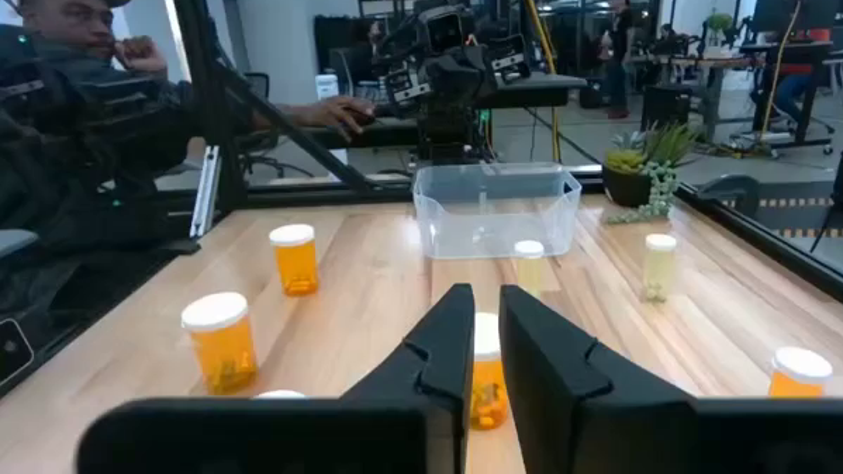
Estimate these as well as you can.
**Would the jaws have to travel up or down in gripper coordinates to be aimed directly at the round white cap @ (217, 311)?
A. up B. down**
B

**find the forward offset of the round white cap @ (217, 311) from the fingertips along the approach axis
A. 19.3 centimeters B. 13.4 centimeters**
A

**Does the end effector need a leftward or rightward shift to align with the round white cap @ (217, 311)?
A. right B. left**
B

